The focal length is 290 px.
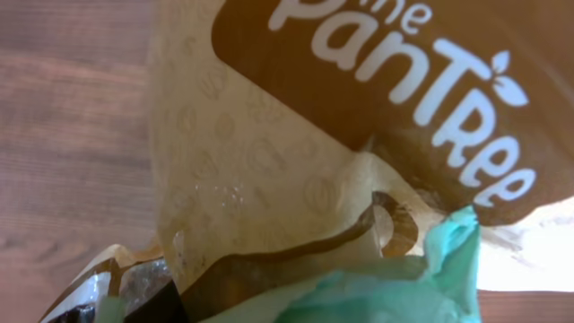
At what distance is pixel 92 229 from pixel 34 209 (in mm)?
49

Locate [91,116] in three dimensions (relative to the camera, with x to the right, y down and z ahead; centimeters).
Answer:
(-15.8, -3.7, 23.1)

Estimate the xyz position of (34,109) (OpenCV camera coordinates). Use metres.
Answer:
(-0.198, -0.042, 0.225)

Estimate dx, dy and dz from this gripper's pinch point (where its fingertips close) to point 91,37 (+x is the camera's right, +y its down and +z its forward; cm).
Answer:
(-14.4, -12.6, 11.7)

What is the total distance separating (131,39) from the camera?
0.215 metres

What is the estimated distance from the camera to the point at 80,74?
8.66 inches

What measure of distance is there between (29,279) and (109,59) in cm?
22.7

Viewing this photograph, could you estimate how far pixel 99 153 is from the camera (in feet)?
0.791

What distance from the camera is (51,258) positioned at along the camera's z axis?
10.62 inches

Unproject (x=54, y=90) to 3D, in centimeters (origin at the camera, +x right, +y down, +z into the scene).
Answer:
(-18.0, -5.6, 22.2)

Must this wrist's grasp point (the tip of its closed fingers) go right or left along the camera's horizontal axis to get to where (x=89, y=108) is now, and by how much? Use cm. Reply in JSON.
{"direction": "left", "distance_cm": 15.7}

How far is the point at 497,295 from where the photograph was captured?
1.107ft

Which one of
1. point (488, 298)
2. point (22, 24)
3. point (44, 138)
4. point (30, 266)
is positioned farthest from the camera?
point (488, 298)

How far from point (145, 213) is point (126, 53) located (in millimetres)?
137

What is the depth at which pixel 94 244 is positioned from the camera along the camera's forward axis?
0.269 meters

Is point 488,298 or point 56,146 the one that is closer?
point 56,146

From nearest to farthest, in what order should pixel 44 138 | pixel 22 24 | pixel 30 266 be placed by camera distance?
pixel 22 24 < pixel 44 138 < pixel 30 266

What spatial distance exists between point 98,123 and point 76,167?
0.147 feet

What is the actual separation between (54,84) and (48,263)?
169 mm

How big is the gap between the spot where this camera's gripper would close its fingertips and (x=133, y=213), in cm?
21.8

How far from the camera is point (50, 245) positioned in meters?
0.265

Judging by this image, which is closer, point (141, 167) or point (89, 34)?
point (89, 34)

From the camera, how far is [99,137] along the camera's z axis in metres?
0.237

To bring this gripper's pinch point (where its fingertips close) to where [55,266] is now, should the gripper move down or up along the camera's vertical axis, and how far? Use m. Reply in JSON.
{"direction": "down", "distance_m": 0.065}

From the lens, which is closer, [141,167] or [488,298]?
[141,167]

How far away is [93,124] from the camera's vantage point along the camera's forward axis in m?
0.233
